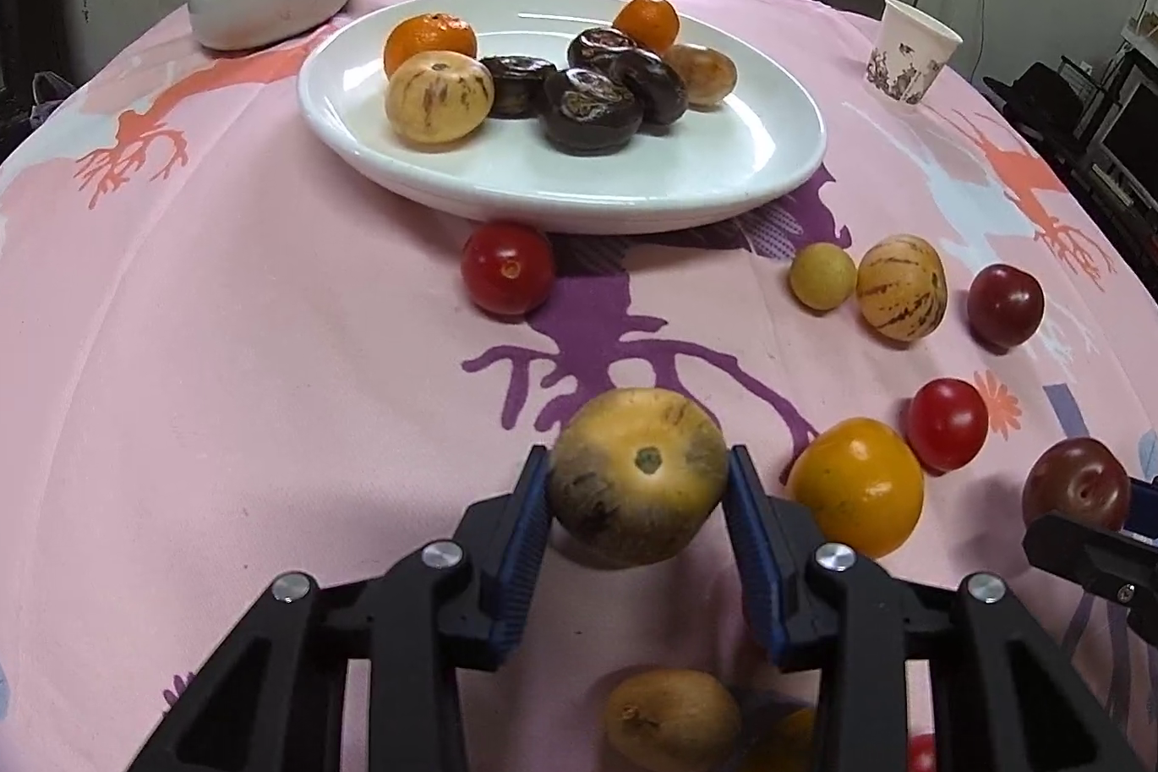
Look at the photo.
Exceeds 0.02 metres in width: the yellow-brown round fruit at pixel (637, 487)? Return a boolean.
true

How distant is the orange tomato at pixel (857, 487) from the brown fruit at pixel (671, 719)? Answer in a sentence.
Measured in 3D, the distance from the brown fruit at pixel (671, 719) to the orange tomato at pixel (857, 487) is 0.069 metres.

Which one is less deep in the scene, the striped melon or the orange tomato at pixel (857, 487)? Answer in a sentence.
The striped melon and the orange tomato at pixel (857, 487) differ in depth, and the closer of them is the orange tomato.

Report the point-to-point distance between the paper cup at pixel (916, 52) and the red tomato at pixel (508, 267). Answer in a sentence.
The vector from the paper cup to the red tomato at pixel (508, 267) has a length of 0.368 metres.

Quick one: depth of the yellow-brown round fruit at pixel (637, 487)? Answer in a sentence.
As far as I can tell, the yellow-brown round fruit at pixel (637, 487) is 0.100 metres from the camera.

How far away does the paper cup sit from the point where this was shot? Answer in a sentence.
The paper cup sits 0.322 metres from the camera.

